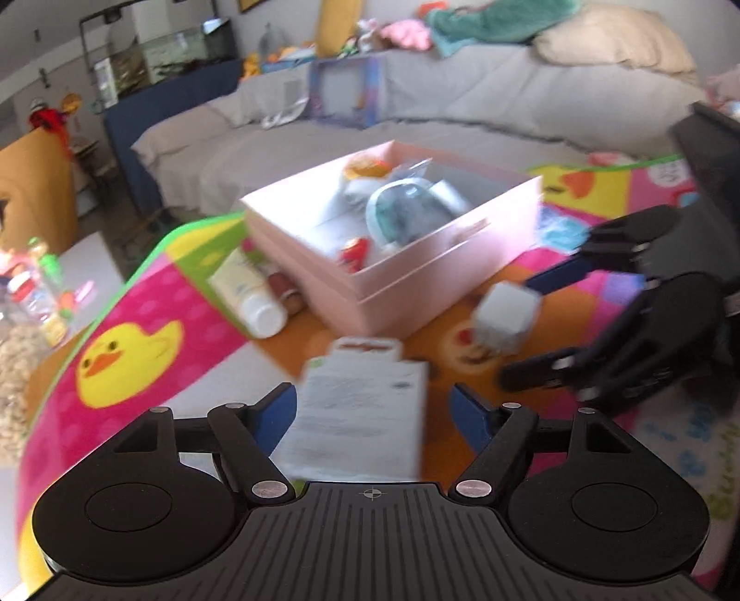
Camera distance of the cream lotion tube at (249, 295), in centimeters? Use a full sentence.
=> The depth of the cream lotion tube at (249, 295) is 25.2 cm.
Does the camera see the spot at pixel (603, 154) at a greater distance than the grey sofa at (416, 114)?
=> Nope.
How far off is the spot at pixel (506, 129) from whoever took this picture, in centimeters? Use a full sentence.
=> From where the picture was taken, the spot at pixel (506, 129) is about 87.0 cm away.
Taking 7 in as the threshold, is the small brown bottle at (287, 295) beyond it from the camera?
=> Yep.
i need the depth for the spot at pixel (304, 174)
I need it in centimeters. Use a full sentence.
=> The distance from the camera to the spot at pixel (304, 174) is 33.5 cm.
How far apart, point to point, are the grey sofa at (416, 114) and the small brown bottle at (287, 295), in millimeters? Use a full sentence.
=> The small brown bottle at (287, 295) lies at a distance from the grey sofa at (416, 114) of about 1047 mm.
